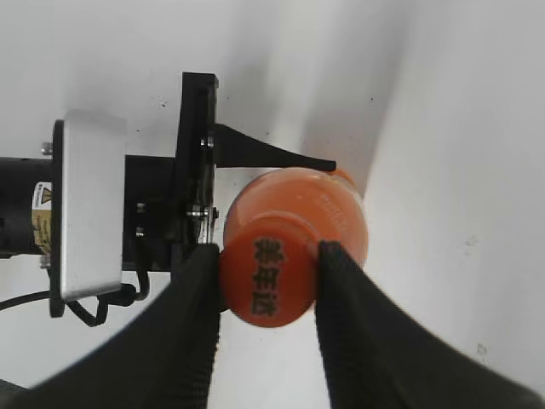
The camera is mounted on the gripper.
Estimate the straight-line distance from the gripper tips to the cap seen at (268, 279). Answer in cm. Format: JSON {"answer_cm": 0.6}
